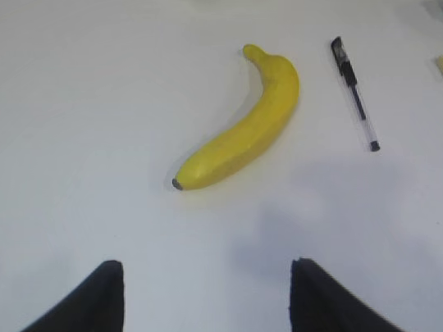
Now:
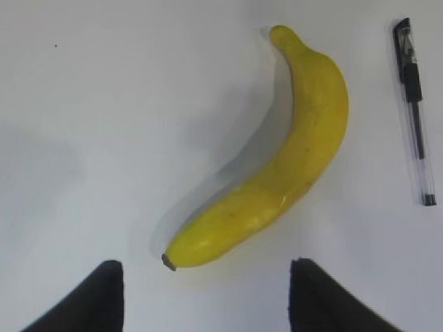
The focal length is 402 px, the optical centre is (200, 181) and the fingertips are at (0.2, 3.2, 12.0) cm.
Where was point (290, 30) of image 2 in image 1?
[255, 46]
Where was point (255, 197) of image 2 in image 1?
[240, 137]
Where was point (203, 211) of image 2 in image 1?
[201, 149]
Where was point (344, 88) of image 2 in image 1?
[295, 70]
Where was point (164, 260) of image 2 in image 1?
[174, 183]
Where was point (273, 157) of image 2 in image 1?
[248, 111]
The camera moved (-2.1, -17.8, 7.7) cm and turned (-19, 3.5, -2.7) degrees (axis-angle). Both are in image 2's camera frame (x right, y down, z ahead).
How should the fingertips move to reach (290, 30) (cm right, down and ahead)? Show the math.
Same point in image 1: (255, 46)
Lens distortion: small
With the camera's turn undone = (255, 46) rotated by (19, -3.5, 2.7) degrees = (249, -123)
Disparity in y = -123 - 30 = -153 px
Pixels from centre = -123 - 181 = -304 px
Depth = (focal length * move down - pixels from centre * move ahead) / disparity = (402 * (-17.8) - (-304) * 7.7) / (-153) = (-7155.6 - (-2340.8)) / (-153) = -4814.8 / (-153) = 31.5 cm
Right of the camera = (x - centre x) * depth / focal length = (290 - 200) * 31.5 / 402 = 7.1 cm
Down from the camera = (y - centre y) * depth / focal length = (30 - 181) * 31.5 / 402 = -11.8 cm
From the fingertips = (right, down, depth) - fingertips = (7.1, -11.8, 31.5) - (0.2, 3.2, 12.0) = (6.9, -15.0, 19.5) cm
Between the fingers? no
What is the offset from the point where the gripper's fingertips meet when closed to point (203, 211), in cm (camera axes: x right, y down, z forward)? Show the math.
Same point in image 1: (201, 149)
Lens distortion: small
With the camera's turn undone = (201, 149) rotated by (19, -3.5, 2.7) degrees = (180, 5)
Disparity in y = 5 - 211 = -206 px
Pixels from centre = 5 - 181 = -176 px
Depth = (focal length * move down - pixels from centre * move ahead) / disparity = (402 * (-17.8) - (-176) * 7.7) / (-206) = (-7155.6 - (-1355.2)) / (-206) = -5800.4 / (-206) = 28.2 cm
Right of the camera = (x - centre x) * depth / focal length = (203 - 200) * 28.2 / 402 = 0.2 cm
Down from the camera = (y - centre y) * depth / focal length = (211 - 181) * 28.2 / 402 = 2.1 cm
From the fingertips = (right, down, depth) - fingertips = (0.2, 2.1, 28.2) - (0.2, 3.2, 12.0) = (0.0, -1.1, 16.2) cm
Between the fingers? no
